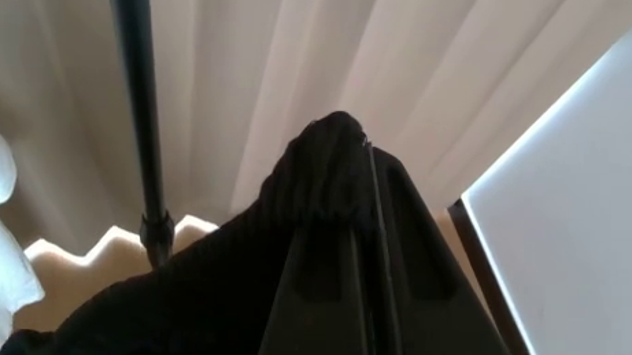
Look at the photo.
**How far does the spot at 406,136 lie from the point of view of this shot?**
Relative to the camera, the spot at 406,136 sits at a depth of 113.0 cm.

**How far is the spot at 576,108 from me, looking through this camera?**
As far as I can tell, the spot at 576,108 is 110.0 cm from the camera.

**Depth ordering question: the spot at 59,222 in front of the spot at 476,33 relative to the camera? Write 1 for yes and 0 for no.**
0

**What's the length of the vector from the spot at 550,144 to the spot at 51,280?**
The spot at 550,144 and the spot at 51,280 are 135.9 cm apart.

**depth from camera for the spot at 550,144**
The estimated depth of the spot at 550,144 from the camera is 117.7 cm.

